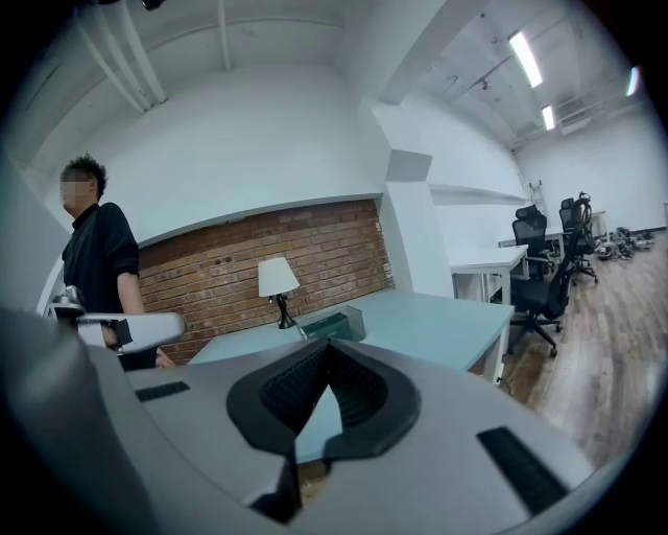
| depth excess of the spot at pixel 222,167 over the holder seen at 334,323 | 25.4 centimeters |
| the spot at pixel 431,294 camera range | 99.5 centimeters |
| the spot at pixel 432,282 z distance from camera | 100.2 centimeters |
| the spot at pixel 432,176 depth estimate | 114.6 centimeters |
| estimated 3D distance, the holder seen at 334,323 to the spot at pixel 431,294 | 85.9 centimeters |
